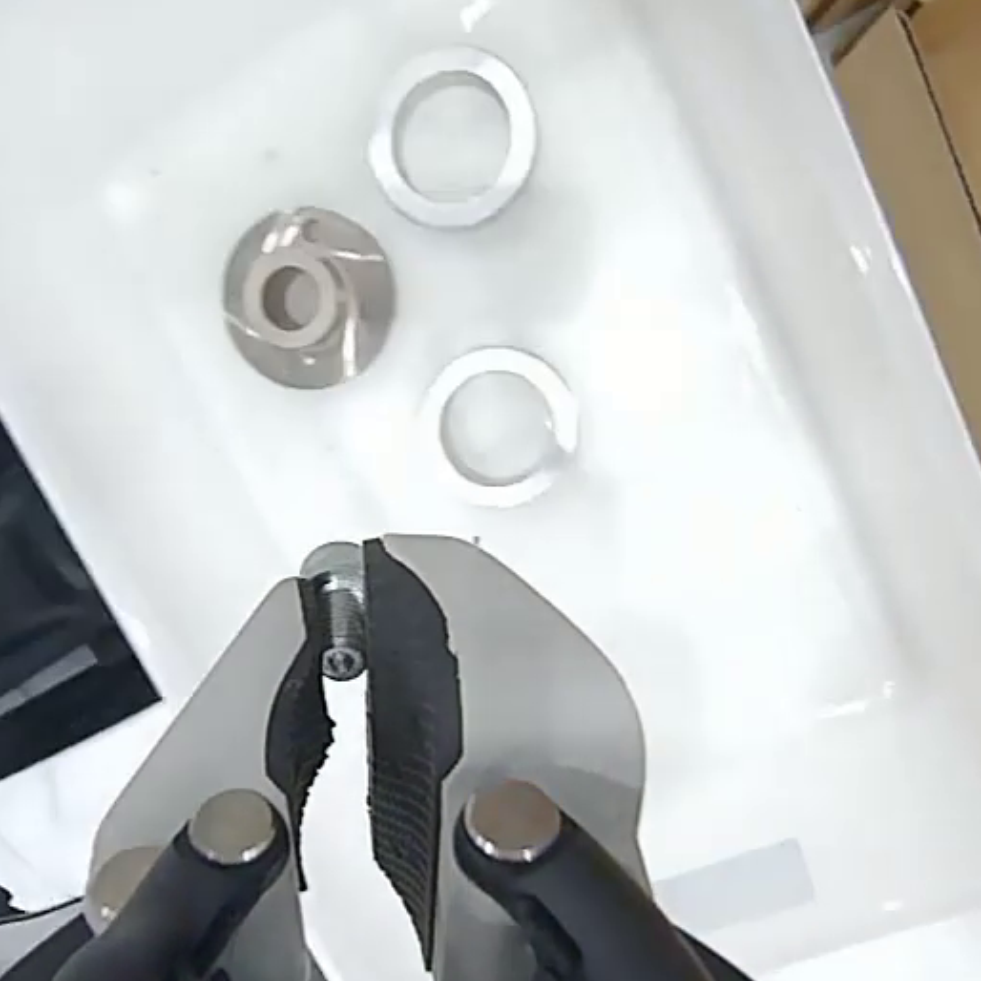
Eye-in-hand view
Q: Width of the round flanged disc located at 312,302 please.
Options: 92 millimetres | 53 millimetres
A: 53 millimetres
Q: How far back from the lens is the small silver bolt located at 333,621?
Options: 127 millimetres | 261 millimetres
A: 127 millimetres
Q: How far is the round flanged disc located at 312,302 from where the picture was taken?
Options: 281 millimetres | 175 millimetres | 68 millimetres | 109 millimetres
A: 281 millimetres
